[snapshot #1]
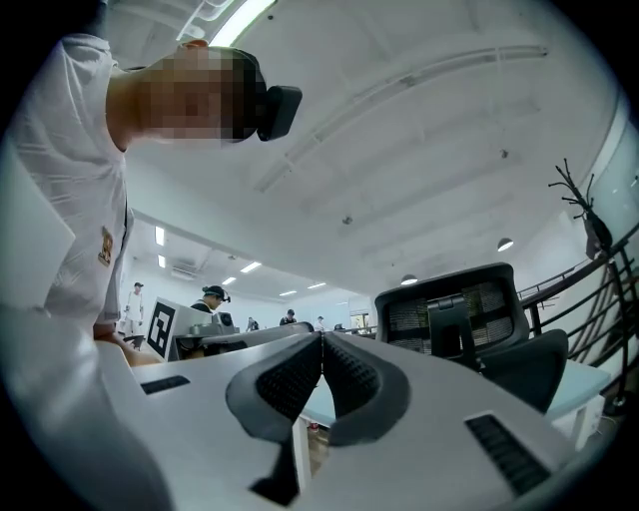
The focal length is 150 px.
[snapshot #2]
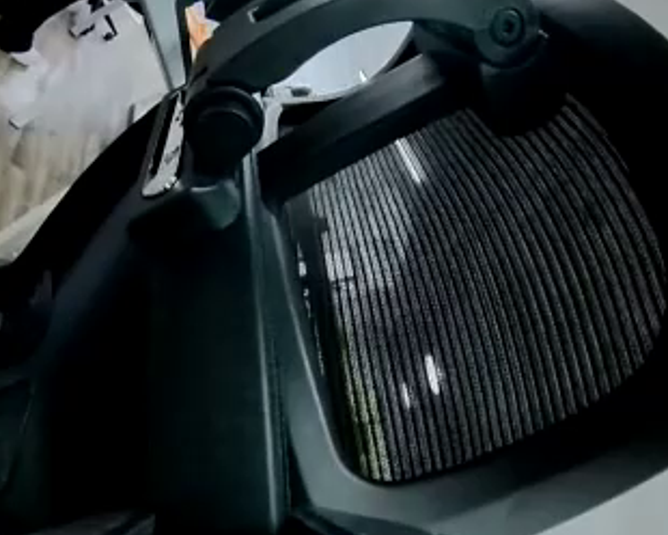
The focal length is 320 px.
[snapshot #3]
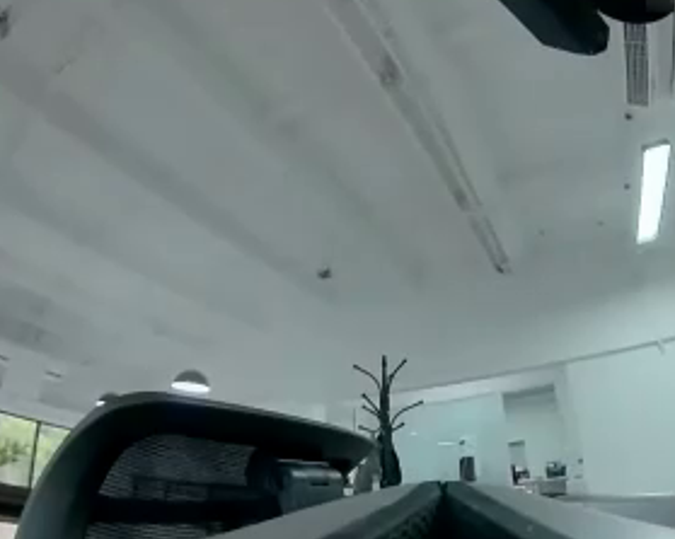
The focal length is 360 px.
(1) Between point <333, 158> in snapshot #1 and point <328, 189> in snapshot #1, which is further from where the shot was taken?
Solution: Probably point <328, 189> in snapshot #1.
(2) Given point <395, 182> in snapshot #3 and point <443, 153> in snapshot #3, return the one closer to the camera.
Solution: It's point <443, 153> in snapshot #3.
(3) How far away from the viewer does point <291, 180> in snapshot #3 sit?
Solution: 11.3 ft or so.
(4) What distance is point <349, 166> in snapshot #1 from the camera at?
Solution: About 8.1 ft from the camera.
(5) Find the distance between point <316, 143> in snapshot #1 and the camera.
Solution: 6.7 ft or so.
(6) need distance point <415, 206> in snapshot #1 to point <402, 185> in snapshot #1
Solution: approx 2.2 ft
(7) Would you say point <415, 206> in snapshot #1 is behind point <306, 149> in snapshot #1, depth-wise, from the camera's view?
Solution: Yes.
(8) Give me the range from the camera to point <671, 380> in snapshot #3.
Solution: I'd say 8.7 ft.
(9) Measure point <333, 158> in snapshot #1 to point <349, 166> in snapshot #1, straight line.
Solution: About 1.1 ft.
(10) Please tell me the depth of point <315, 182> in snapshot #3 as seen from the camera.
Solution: 11.3 ft.
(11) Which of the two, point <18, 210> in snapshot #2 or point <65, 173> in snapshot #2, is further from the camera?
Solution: Point <65, 173> in snapshot #2 is more distant.
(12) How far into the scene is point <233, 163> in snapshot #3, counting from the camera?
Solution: The depth is 11.0 ft.
